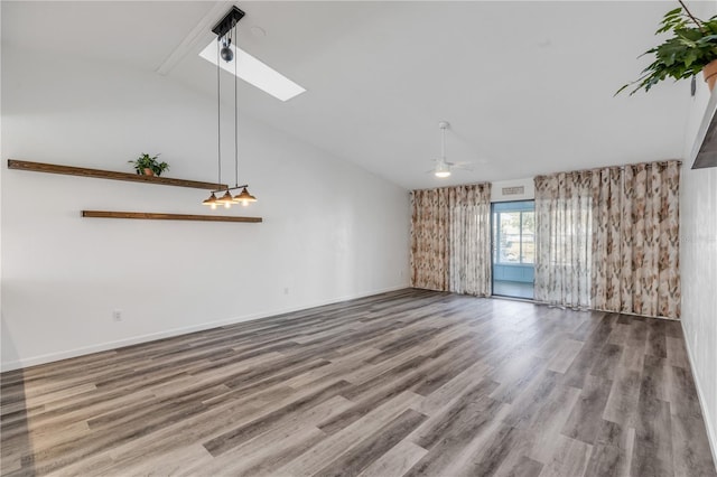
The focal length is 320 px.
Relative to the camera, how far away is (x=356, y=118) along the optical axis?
536 centimetres

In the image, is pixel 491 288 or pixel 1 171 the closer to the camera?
pixel 1 171

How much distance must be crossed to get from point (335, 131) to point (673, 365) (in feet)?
18.9

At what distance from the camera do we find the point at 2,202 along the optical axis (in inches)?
142

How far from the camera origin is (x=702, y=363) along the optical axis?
8.95ft

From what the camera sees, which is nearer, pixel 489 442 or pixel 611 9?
pixel 489 442

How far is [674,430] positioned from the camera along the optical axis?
2400mm

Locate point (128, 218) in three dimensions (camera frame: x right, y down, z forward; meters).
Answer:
(-3.18, -0.27, 4.39)

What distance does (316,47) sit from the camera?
12.6ft

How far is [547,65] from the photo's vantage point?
11.7 ft

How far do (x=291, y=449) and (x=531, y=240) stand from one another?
8835 mm

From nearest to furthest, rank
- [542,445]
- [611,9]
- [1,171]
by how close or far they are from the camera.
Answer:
[542,445], [611,9], [1,171]

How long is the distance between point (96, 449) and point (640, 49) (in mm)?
5846

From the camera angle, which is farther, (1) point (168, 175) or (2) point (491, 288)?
(2) point (491, 288)

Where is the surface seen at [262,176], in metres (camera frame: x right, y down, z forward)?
(-1.77, -1.15, 5.86)

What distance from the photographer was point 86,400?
117 inches

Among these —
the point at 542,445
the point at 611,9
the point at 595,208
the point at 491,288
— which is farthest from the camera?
the point at 491,288

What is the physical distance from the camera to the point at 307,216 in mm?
6590

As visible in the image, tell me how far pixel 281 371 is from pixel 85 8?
14.4ft

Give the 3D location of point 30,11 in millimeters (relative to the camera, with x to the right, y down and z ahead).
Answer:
(-3390, -2347, 3283)

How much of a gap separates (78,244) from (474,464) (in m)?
4.94

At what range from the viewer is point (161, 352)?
4137mm

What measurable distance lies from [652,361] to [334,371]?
3680 millimetres
